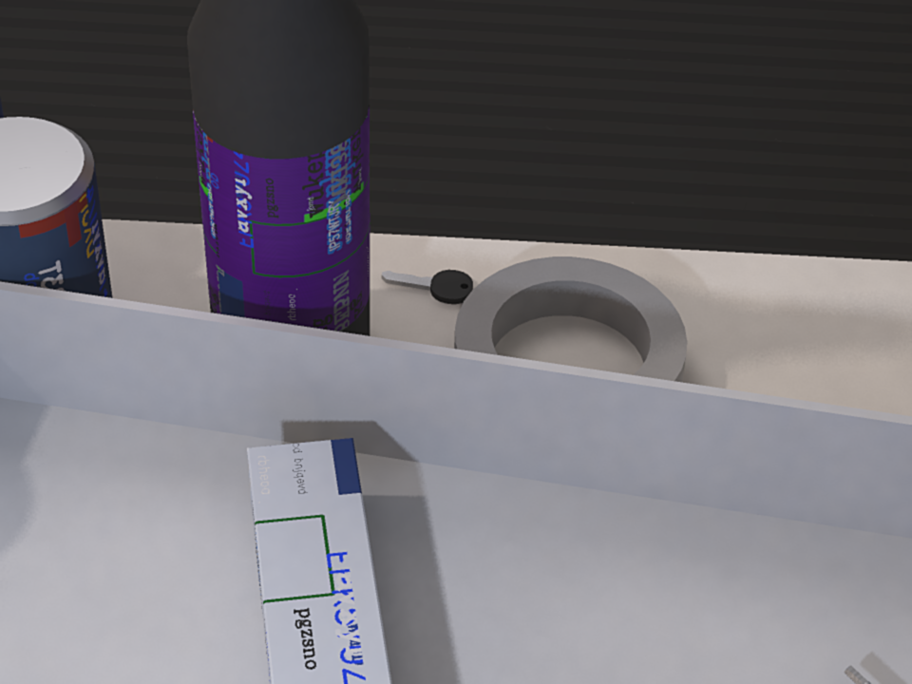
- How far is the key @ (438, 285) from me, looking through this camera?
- Estimated at 37.8 inches.
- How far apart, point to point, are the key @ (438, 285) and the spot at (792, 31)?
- Approximately 68.5 inches.
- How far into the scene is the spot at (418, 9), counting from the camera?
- Approximately 102.4 inches.
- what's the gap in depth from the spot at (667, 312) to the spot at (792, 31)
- Roughly 65.6 inches.
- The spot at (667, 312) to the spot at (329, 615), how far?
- Around 9.9 inches.
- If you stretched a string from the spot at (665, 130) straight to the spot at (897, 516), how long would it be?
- That's roughly 63.9 inches.
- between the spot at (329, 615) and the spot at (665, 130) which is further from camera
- Probably the spot at (665, 130).
